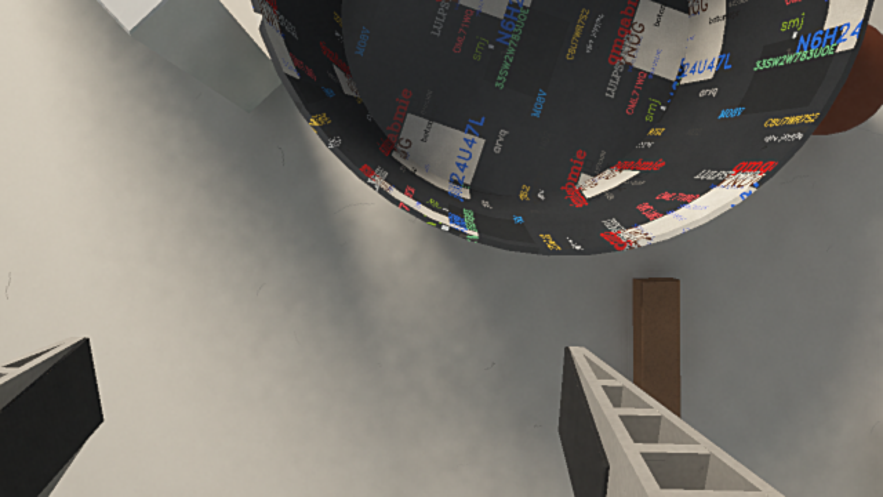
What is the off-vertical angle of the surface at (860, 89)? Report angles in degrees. 67
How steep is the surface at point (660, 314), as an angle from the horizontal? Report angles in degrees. 0
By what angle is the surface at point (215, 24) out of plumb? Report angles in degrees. 0
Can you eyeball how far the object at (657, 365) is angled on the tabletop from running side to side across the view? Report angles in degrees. 89
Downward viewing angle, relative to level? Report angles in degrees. 86
